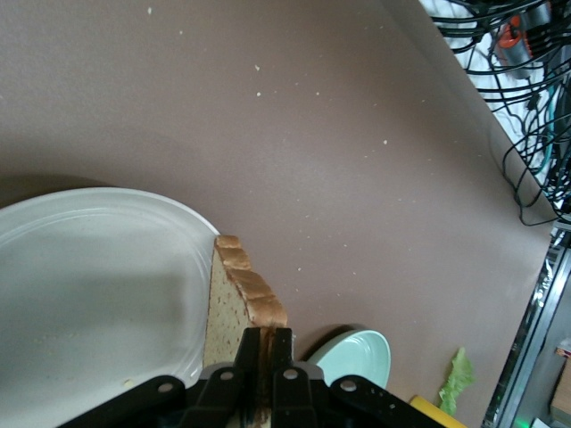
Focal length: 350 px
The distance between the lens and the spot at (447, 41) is 17.1 in.
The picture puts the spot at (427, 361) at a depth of 26.4 in.
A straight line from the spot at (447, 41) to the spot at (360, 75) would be 6.9 in long.
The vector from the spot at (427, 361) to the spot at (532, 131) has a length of 20.5 in.
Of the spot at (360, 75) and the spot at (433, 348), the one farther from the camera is the spot at (433, 348).
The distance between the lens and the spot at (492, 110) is 22.6 in.
